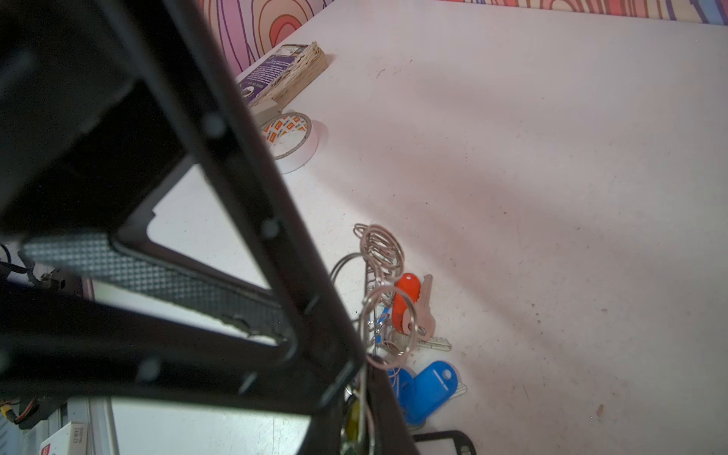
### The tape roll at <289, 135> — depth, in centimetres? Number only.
37.2

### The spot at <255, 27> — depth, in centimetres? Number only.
56.6

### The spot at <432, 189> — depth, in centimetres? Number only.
27.0

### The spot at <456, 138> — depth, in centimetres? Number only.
29.5

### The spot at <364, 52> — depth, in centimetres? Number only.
45.1

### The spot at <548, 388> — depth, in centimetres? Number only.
16.8

